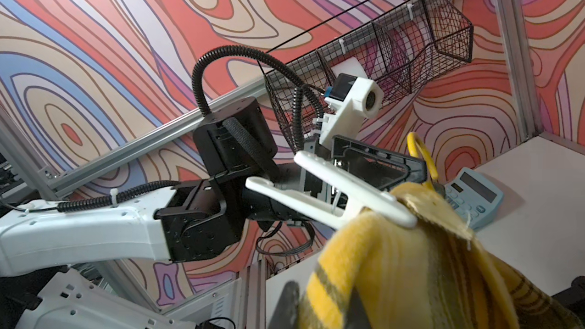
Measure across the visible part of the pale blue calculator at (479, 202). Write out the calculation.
Actual size: about 10.9 cm
Endpoints: (456, 177), (493, 217)
Size in pixels = sqrt((493 - 456)^2 + (217 - 177)^2) = 54 px
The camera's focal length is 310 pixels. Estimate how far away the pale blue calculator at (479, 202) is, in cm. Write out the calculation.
Depth = focal length * actual size / size in pixels = 310 * 10.9 / 54 = 62.6 cm
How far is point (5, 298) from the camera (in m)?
0.310
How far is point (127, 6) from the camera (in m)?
0.568
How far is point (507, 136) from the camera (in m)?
0.785
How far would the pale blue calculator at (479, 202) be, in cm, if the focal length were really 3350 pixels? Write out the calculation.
Depth = focal length * actual size / size in pixels = 3350 * 10.9 / 54 = 676.2 cm
